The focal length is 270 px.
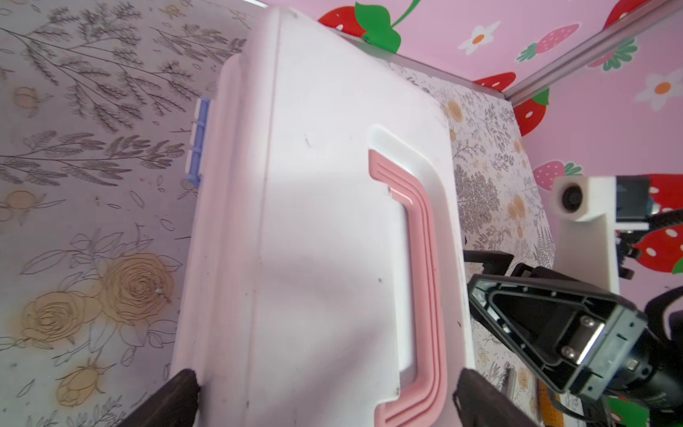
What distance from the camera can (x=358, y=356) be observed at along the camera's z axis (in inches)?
4.49

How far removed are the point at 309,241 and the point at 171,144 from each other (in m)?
0.17

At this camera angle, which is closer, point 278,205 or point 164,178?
point 278,205

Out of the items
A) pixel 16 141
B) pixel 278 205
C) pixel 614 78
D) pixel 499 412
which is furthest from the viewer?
pixel 614 78

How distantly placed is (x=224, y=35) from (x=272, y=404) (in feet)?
0.96

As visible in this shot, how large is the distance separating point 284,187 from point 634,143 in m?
0.74

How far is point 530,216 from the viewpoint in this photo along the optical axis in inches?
22.03

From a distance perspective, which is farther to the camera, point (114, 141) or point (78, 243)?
point (114, 141)

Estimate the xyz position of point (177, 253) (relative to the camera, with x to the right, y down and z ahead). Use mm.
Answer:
(-120, 28, 189)

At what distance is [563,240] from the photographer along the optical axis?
23.0cm

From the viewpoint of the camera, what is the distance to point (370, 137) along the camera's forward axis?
149 millimetres

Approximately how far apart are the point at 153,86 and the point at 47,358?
18.5 cm

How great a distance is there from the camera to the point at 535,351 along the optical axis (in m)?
0.17

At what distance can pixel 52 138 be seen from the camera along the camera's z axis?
0.549ft

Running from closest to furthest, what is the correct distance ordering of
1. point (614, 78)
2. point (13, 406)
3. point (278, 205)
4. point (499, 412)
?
1. point (499, 412)
2. point (278, 205)
3. point (13, 406)
4. point (614, 78)

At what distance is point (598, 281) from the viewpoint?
0.660 ft

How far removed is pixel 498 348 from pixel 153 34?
0.52m

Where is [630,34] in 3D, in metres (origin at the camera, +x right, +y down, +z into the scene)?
(0.536, -0.308, 0.543)

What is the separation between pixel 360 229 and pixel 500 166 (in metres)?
0.51

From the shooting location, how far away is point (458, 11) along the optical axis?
41.5 centimetres

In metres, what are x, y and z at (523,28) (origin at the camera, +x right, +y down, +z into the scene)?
(0.309, -0.293, 0.490)

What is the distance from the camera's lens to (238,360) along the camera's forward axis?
0.08 meters

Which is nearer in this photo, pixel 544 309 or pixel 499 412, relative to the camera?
pixel 499 412
